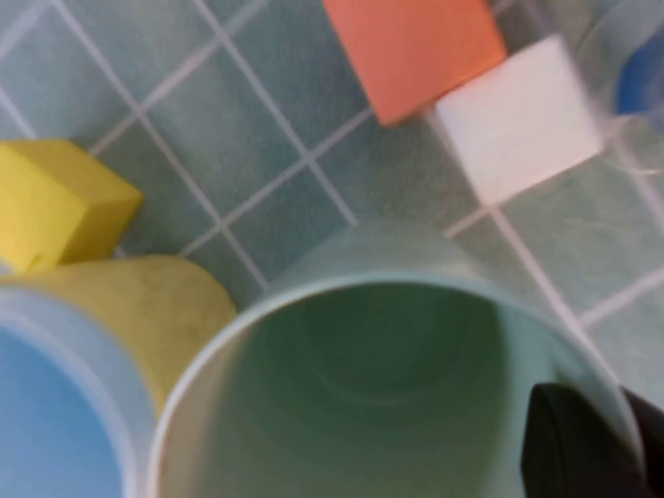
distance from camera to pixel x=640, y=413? 99 millimeters
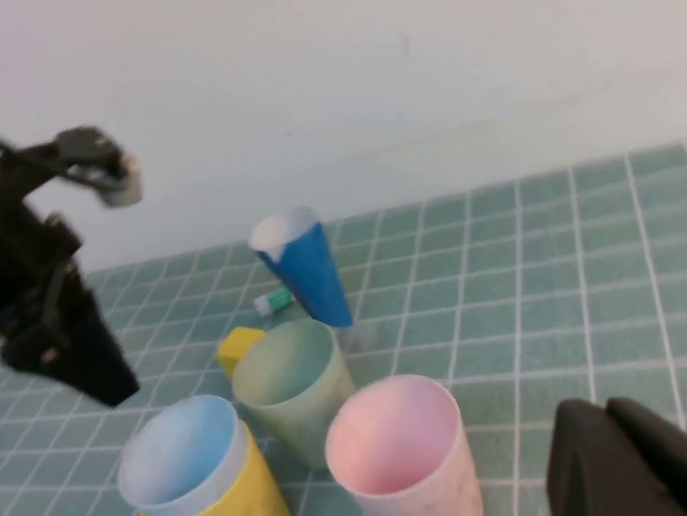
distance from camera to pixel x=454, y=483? 340 millimeters
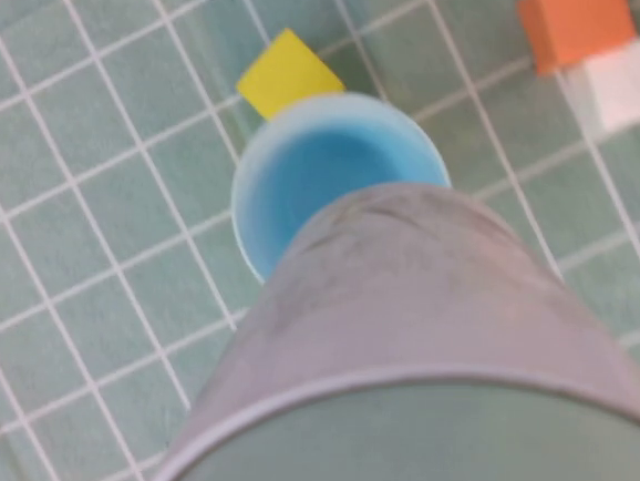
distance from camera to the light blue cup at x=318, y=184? 261 millimeters
